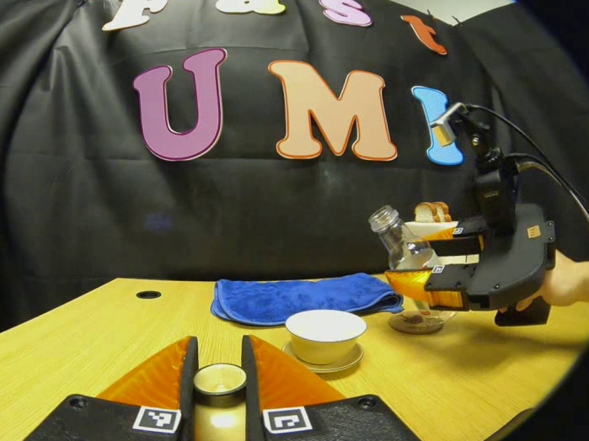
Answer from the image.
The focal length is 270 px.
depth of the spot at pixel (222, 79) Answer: 59.5 cm
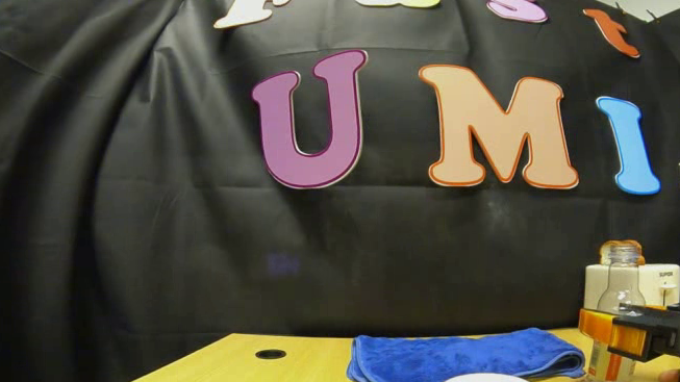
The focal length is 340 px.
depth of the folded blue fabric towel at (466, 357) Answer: 36.6 cm
